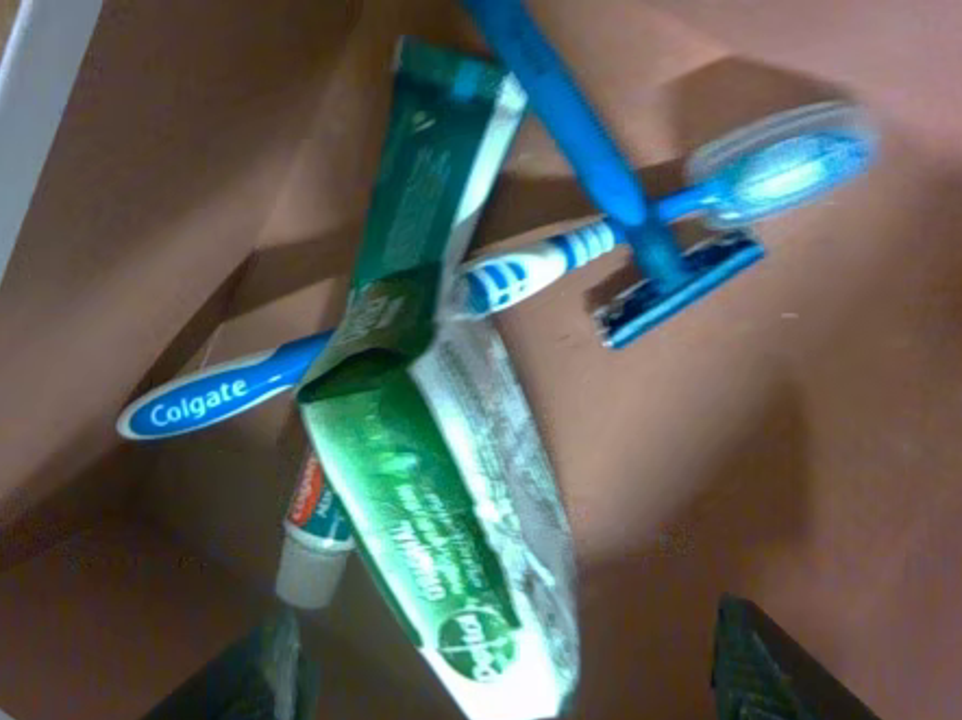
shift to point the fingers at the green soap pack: Left: 1 cm / up: 2 cm.
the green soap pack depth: 12 cm.
